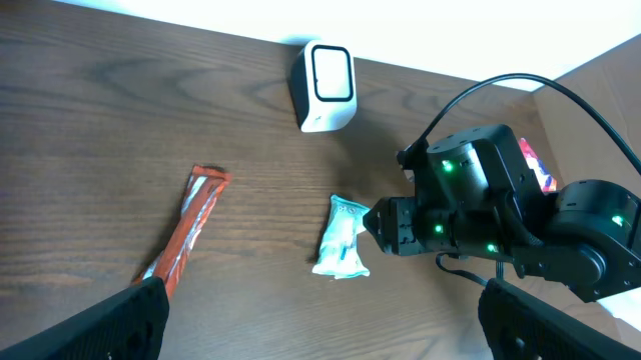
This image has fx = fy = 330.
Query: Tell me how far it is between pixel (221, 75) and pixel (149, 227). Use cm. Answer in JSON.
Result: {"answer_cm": 24.6}
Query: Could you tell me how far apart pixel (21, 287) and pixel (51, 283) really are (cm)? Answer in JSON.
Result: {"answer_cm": 2.3}
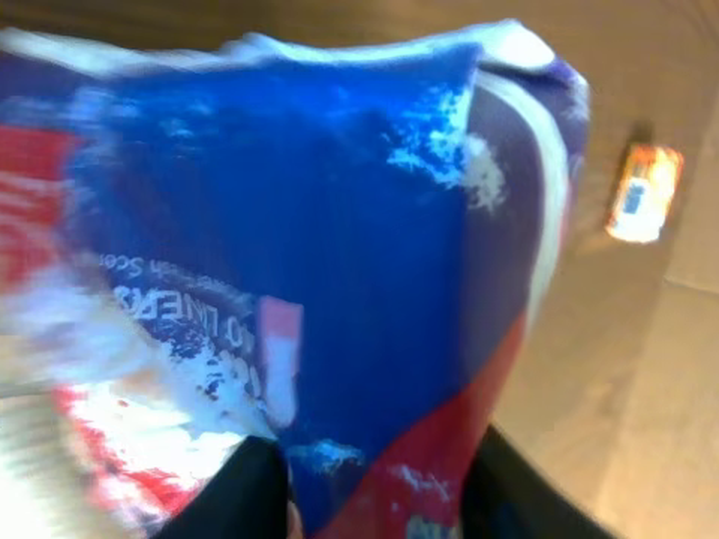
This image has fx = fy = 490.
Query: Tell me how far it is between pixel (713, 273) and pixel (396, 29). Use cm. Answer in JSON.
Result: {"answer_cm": 56.1}
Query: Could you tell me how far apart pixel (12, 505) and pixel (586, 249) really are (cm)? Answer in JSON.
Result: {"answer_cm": 40.3}
